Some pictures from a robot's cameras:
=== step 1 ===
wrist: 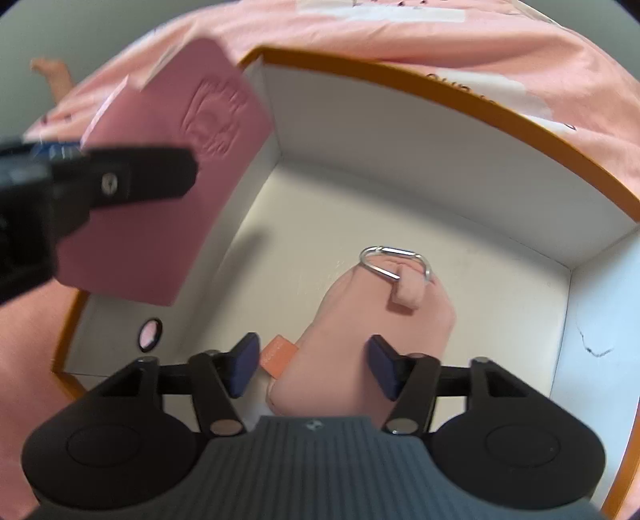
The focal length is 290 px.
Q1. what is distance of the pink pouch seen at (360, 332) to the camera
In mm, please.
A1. 164 mm

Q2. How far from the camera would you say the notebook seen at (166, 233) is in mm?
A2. 107 mm

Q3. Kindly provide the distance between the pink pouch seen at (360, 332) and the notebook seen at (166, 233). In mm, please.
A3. 112 mm

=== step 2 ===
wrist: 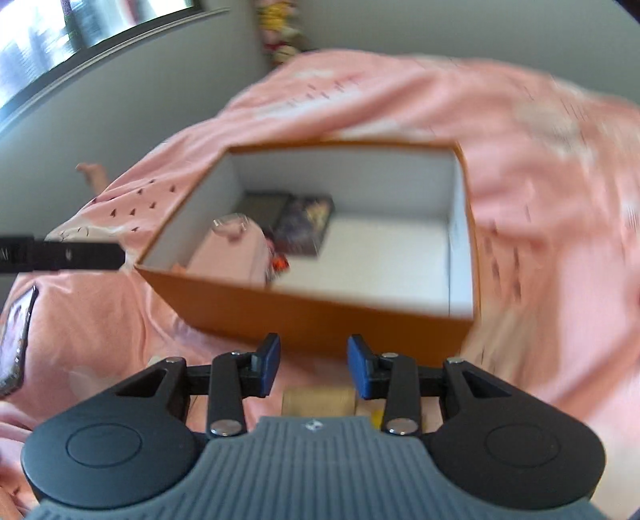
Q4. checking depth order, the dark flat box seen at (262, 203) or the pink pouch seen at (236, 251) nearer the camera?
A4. the pink pouch

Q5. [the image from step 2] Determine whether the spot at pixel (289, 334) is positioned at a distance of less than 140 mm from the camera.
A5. no

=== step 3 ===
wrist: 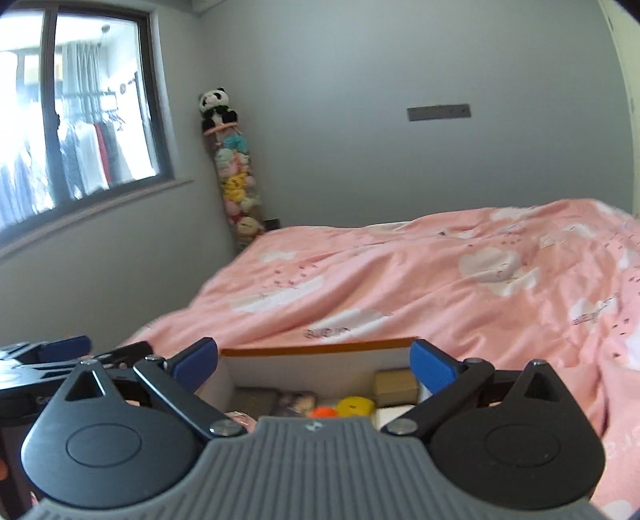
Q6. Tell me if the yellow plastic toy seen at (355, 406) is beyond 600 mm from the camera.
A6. no

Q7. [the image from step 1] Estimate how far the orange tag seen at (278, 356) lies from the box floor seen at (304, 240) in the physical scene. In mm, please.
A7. 101 mm

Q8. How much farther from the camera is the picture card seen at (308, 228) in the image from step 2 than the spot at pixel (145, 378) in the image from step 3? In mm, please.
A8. 303 mm

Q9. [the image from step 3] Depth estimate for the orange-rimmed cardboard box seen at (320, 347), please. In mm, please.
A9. 411 mm

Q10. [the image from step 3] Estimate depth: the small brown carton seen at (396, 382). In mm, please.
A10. 387 mm

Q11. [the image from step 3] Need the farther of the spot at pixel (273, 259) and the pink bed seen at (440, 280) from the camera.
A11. the spot at pixel (273, 259)

